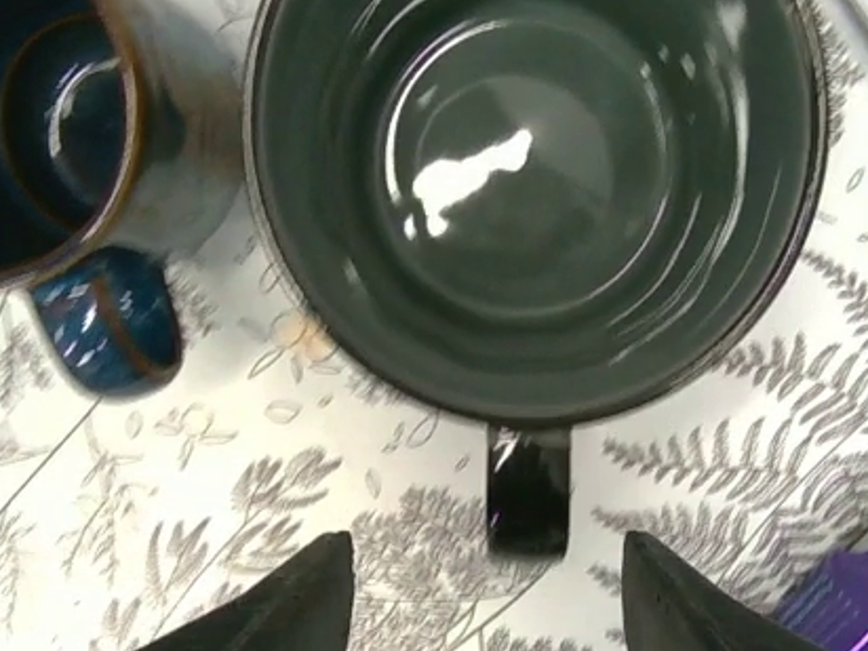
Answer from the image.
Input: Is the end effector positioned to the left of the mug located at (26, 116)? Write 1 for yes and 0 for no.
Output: 0
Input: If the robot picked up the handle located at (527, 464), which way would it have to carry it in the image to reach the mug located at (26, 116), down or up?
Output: Up.
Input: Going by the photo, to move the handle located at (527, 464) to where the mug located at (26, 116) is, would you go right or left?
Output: Left.
